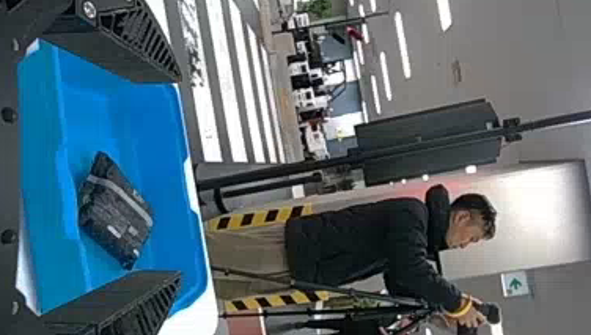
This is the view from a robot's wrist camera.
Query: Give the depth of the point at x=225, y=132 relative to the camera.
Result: about 3.396 m
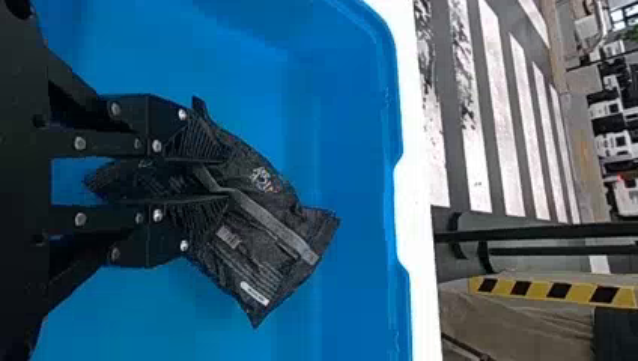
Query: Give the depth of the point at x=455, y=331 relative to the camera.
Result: about 1.143 m
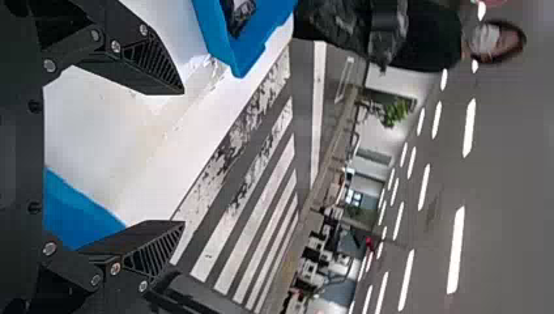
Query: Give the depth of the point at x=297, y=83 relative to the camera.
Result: about 3.547 m
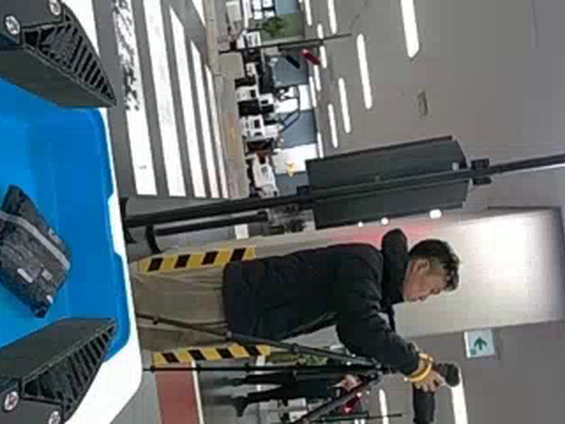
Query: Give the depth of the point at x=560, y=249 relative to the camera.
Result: about 2.459 m
